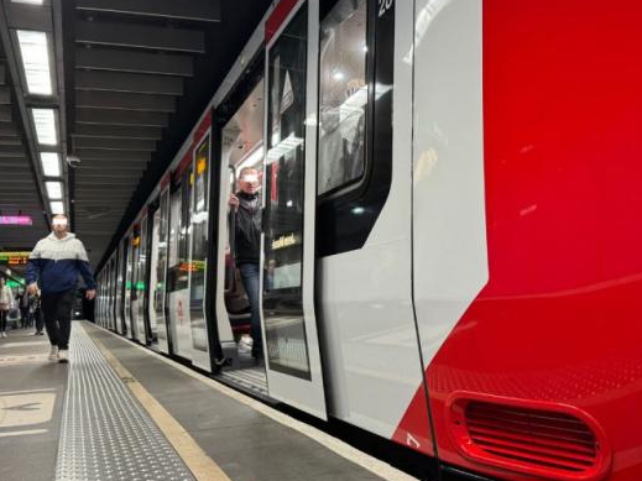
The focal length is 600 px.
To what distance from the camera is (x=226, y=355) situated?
6.03m

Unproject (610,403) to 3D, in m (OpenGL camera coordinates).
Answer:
(0.71, -0.40, -1.51)

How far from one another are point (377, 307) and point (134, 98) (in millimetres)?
6209

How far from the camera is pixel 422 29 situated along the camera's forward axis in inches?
83.9

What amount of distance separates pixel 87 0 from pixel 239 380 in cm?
357

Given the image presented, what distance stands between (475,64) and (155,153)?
341 inches

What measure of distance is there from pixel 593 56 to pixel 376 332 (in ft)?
3.91

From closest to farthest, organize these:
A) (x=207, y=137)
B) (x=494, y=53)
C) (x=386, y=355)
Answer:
(x=494, y=53) → (x=386, y=355) → (x=207, y=137)

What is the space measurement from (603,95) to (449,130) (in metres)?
0.50

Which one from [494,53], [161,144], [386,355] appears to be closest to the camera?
[494,53]

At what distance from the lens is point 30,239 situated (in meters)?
23.6

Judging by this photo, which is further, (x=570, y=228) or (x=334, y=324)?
(x=334, y=324)

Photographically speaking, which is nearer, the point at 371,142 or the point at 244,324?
the point at 371,142

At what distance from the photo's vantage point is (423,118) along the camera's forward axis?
6.86 ft

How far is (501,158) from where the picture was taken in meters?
1.78

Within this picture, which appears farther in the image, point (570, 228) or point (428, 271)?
point (428, 271)

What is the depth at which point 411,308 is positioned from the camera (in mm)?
2084

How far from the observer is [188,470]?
206cm

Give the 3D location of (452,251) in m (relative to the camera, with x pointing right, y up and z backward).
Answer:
(0.41, -0.04, -1.91)

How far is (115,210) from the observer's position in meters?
15.8

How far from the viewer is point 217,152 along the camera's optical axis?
5.82 m

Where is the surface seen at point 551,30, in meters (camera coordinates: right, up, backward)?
(0.65, 0.59, -1.72)

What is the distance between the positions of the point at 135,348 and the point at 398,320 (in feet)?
24.4
